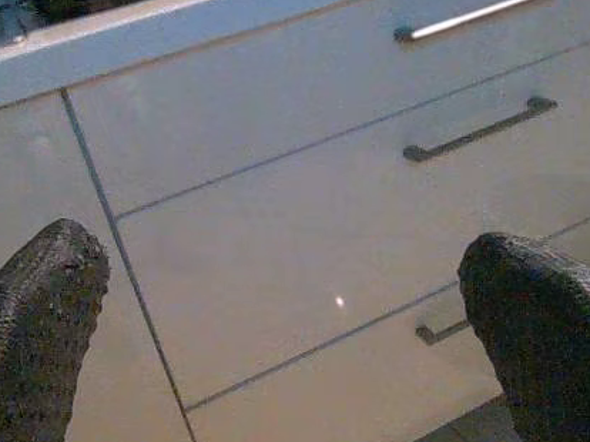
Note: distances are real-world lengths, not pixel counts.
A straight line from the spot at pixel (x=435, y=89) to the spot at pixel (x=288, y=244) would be 0.224m long.
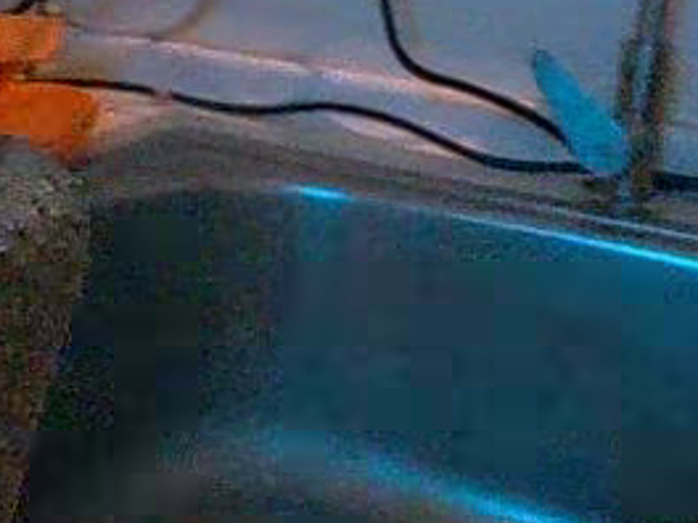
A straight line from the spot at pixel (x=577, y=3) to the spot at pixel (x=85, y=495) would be 0.349m long.
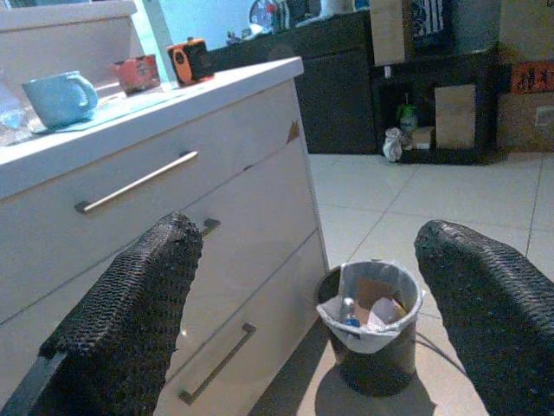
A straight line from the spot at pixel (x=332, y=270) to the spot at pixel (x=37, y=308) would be 0.645m long.
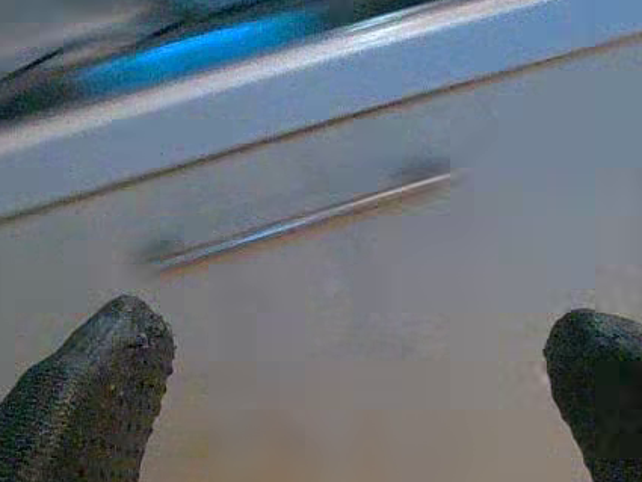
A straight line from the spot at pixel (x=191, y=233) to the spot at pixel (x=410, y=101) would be 0.164m long.
